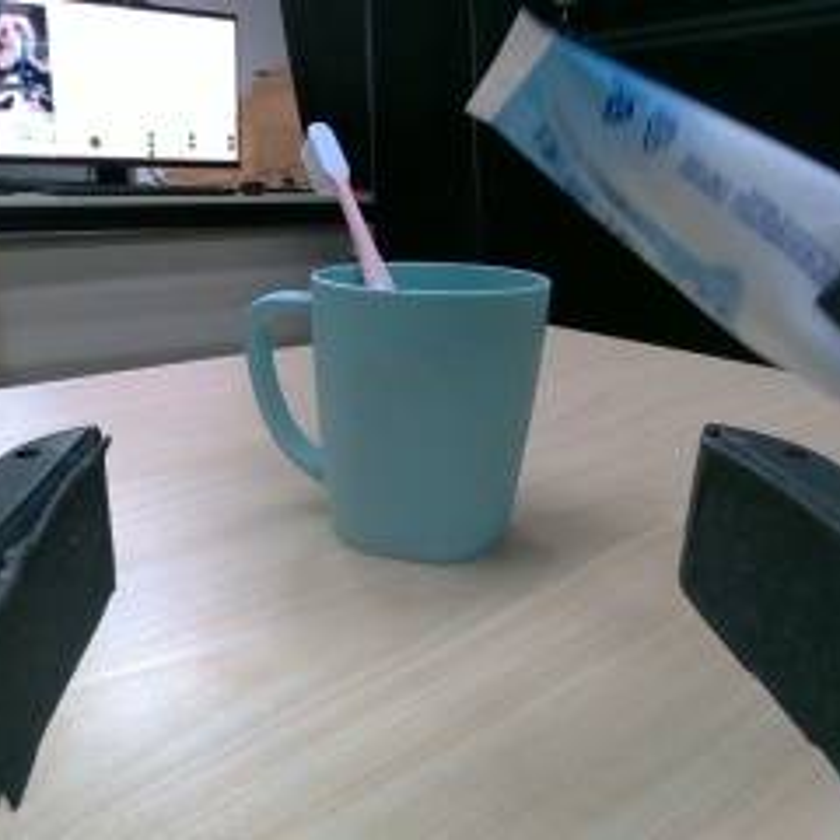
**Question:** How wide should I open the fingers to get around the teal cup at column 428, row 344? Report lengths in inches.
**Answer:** 4.2 in or so.

